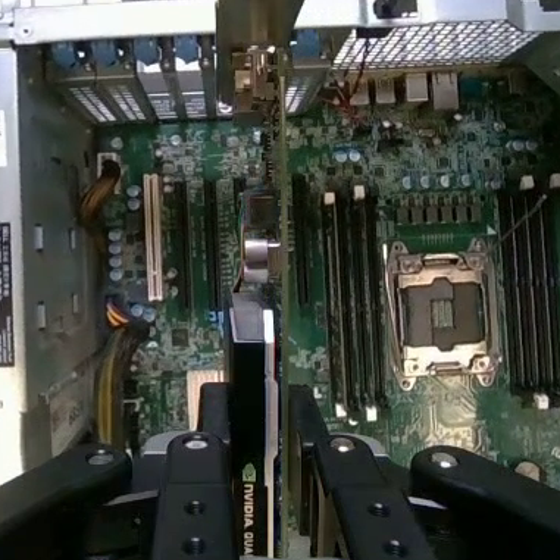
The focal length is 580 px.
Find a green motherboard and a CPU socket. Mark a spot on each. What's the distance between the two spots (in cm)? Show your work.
Green motherboard: pixel (438, 172), depth ≈ 40.4 cm
CPU socket: pixel (441, 294), depth ≈ 39.9 cm
Offset across the image ≈ 8.4 cm
Depth offset = 40.4 − 39.9 = 0.5 cm
Total distance = √(offset across the image² + depth offset²) = √(8.4² + 0.5²) = 8.4 cm
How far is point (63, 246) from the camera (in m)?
0.33
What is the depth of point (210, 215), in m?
0.40
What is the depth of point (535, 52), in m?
0.34
